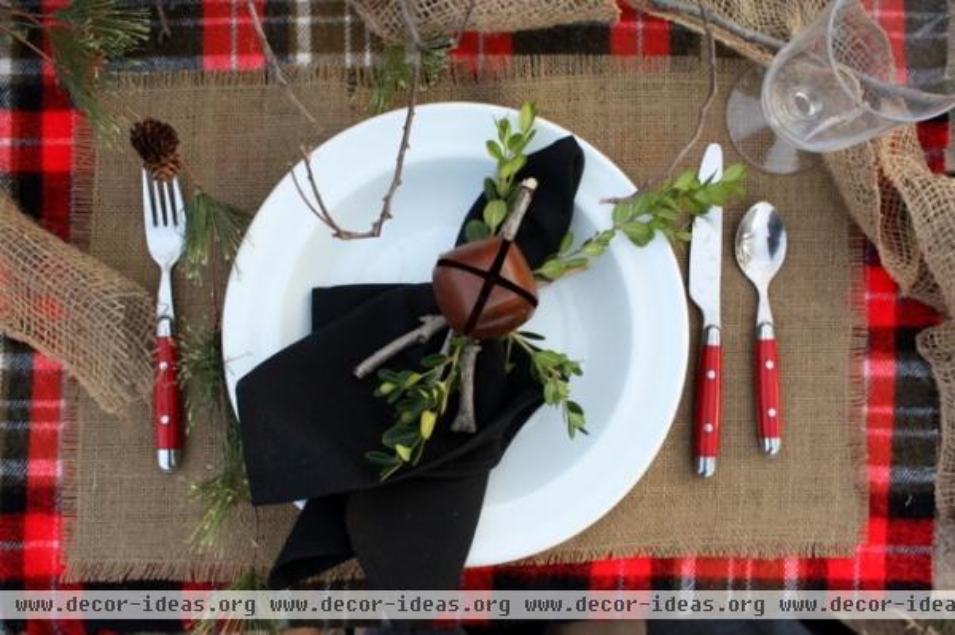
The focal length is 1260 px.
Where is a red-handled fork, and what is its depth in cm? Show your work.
Pixel: (166, 352)
Endpoints: (159, 180), (169, 470)
Size in pixels = sqrt((169 - 159)^2 + (470 - 180)^2) = 290 px
Physical size ≈ 18.9 cm
Depth = focal length * physical size / size in pixels = 1260 * 18.9 / 290 = 82.1 cm
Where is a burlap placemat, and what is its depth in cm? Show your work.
Pixel: (639, 140)
Endpoints: (91, 249), (855, 357)
Size in pixels = sqrt((855 - 91)^2 + (357 - 249)^2) = 772 px
Physical size ≈ 51.8 cm
Depth = focal length * physical size / size in pixels = 1260 * 51.8 / 772 = 84.5 cm
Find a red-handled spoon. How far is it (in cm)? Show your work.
Pixel: (761, 272)
Endpoints: (758, 202), (771, 454)
Size in pixels = sqrt((771 - 758)^2 + (454 - 202)^2) = 252 px
Physical size ≈ 16.7 cm
Depth = focal length * physical size / size in pixels = 1260 * 16.7 / 252 = 83.5 cm
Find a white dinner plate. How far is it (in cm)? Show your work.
Pixel: (567, 314)
Endpoints: (296, 167), (662, 441)
Size in pixels = sqrt((662 - 296)^2 + (441 - 167)^2) = 457 px
Physical size ≈ 28.9 cm
Depth = focal length * physical size / size in pixels = 1260 * 28.9 / 457 = 79.7 cm
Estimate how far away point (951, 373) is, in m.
0.852
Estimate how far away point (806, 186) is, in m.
0.850
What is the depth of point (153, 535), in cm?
84.6
